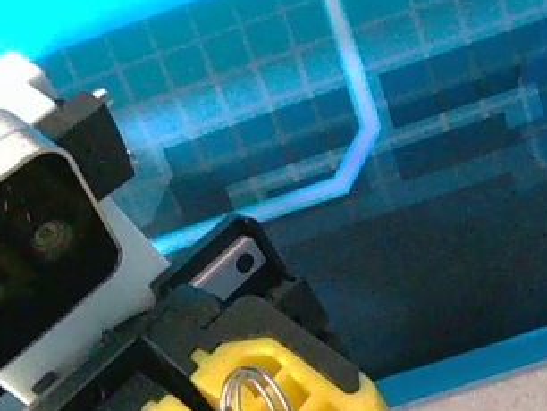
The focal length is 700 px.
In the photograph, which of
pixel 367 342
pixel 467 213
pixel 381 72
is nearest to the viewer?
pixel 381 72

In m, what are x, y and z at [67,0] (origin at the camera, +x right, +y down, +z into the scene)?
(-0.172, -0.171, 0.602)

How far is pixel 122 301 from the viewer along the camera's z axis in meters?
0.192

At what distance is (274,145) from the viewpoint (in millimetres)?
643

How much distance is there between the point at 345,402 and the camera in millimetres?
145

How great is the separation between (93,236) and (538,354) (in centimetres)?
60.3

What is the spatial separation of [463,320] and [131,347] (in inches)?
22.93

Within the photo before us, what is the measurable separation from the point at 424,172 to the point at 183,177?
0.736 feet

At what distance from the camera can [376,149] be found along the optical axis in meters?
0.643

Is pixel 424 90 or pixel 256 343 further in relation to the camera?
pixel 424 90

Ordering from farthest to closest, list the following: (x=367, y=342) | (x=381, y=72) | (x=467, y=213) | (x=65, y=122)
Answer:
(x=367, y=342)
(x=467, y=213)
(x=381, y=72)
(x=65, y=122)

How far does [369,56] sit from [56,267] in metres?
0.501

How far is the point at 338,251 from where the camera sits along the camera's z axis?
2.222ft

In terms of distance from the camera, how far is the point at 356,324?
27.74 inches

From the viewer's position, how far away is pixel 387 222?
26.25 inches

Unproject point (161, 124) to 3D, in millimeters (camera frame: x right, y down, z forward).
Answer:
(-99, -72, 638)

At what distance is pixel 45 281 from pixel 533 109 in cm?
56.6

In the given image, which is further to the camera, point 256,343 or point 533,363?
point 533,363

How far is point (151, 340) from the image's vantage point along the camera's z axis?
170mm

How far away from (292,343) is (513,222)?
55.8cm

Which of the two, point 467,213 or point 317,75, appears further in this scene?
point 467,213

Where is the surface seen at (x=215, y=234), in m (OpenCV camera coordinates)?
(-0.017, 0.009, 0.205)

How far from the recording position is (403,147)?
642mm
